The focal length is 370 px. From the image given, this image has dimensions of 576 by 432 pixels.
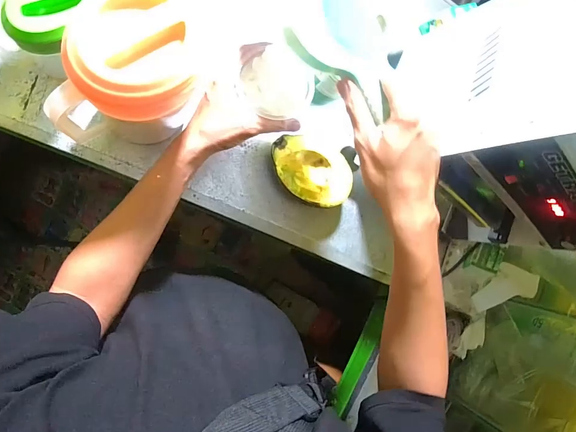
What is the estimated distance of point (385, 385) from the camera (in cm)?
37.9

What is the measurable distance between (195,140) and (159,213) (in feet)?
0.293

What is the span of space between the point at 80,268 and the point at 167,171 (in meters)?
0.144

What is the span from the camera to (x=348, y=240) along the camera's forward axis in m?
0.572

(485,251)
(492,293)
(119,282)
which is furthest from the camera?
(485,251)

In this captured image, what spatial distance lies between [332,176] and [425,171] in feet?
0.702

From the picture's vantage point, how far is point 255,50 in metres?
0.395

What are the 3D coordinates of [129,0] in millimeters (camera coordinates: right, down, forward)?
(-129, -192, 259)

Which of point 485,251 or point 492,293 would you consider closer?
point 492,293

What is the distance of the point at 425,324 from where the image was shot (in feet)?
1.108

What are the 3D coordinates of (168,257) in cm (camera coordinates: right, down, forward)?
(-46.0, 16.2, 136.7)

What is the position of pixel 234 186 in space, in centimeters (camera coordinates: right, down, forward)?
(-7.5, -4.2, 51.4)

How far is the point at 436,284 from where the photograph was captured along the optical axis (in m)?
0.336

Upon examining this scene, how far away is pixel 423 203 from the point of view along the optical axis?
319mm

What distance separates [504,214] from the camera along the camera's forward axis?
45.6 centimetres

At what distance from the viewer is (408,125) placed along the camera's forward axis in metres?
0.299

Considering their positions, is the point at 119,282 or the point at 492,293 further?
the point at 492,293

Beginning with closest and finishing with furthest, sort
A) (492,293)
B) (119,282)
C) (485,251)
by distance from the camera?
(119,282)
(492,293)
(485,251)

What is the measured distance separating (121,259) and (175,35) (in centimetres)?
23.8

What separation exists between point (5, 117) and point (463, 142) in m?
0.585

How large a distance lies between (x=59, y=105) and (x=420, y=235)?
345 mm

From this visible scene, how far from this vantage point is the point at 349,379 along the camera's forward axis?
630 millimetres
